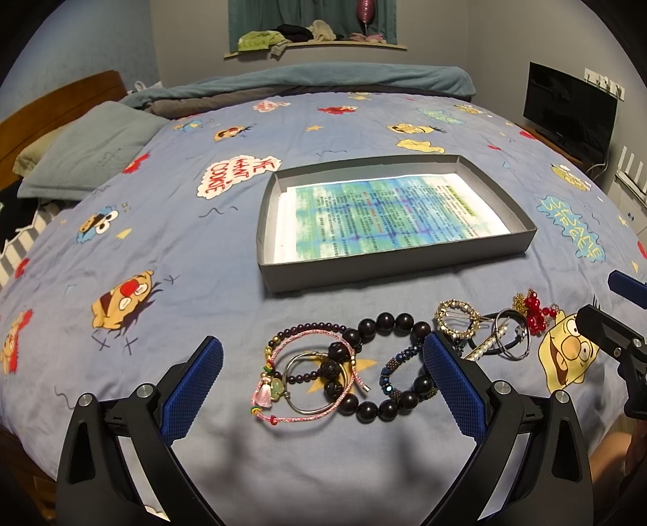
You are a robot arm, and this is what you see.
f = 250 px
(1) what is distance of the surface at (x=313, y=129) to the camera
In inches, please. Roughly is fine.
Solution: Relative to the camera, the surface at (x=313, y=129) sits at a depth of 21 in.
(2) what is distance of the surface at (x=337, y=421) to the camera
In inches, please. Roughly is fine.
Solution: Relative to the camera, the surface at (x=337, y=421) sits at a depth of 6 in.
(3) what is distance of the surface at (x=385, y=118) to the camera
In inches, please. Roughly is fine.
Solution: Relative to the camera, the surface at (x=385, y=118) sits at a depth of 23 in.
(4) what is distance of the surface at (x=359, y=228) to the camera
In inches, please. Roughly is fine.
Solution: Relative to the camera, the surface at (x=359, y=228) sits at a depth of 11 in.
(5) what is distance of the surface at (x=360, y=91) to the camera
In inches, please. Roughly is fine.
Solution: Relative to the camera, the surface at (x=360, y=91) sits at a depth of 37 in.
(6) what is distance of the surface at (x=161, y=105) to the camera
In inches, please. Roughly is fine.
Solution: Relative to the camera, the surface at (x=161, y=105) sits at a depth of 32 in.
